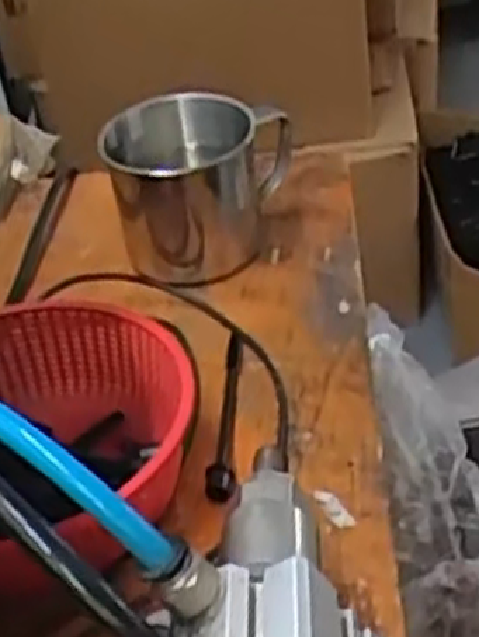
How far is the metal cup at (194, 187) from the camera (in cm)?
54.1
